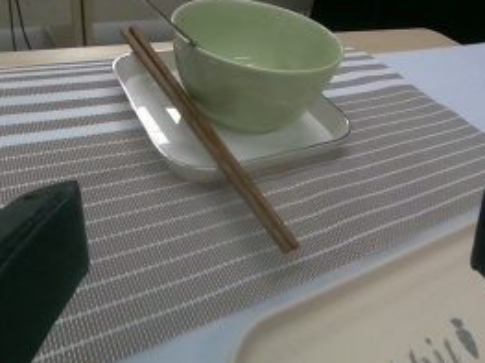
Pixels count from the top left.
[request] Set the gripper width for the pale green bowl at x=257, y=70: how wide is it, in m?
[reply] 0.099
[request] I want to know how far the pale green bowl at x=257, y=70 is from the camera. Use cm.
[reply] 23.2
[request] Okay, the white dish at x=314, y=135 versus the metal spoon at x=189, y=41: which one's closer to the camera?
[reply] metal spoon
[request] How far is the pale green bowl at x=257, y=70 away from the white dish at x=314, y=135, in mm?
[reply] 95
